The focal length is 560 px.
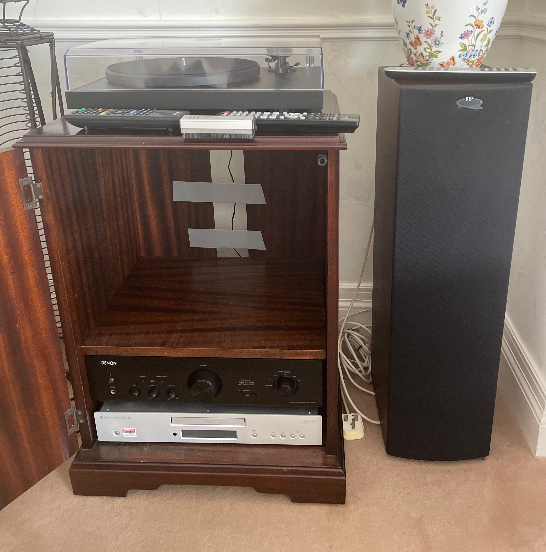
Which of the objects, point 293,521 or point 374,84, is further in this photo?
point 374,84

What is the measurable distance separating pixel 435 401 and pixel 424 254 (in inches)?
12.6

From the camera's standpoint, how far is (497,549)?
1002 mm

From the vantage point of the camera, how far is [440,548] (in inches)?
39.7

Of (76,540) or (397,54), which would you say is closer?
(76,540)

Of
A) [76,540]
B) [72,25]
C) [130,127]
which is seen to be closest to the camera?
[130,127]

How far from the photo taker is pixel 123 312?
1137mm

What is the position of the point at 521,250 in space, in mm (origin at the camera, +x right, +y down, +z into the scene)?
(583, -59, 1312)

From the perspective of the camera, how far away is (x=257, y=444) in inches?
44.1

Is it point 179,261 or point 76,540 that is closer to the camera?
point 76,540

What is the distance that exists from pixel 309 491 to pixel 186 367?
340 mm

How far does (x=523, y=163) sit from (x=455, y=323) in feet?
1.16

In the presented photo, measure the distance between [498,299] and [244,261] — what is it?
576mm

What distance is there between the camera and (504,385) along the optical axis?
4.59 feet

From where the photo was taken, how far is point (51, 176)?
0.92 m

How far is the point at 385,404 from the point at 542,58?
0.80 m

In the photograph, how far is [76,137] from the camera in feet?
2.84

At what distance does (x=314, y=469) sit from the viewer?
107 centimetres

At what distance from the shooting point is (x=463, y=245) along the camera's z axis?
3.18 feet

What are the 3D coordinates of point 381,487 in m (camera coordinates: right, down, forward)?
(0.22, 0.43, 1.14)

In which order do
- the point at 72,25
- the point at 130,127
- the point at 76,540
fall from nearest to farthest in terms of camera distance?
the point at 130,127, the point at 76,540, the point at 72,25

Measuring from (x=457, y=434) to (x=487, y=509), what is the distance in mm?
146

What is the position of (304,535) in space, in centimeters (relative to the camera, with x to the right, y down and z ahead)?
(6, 48, 104)
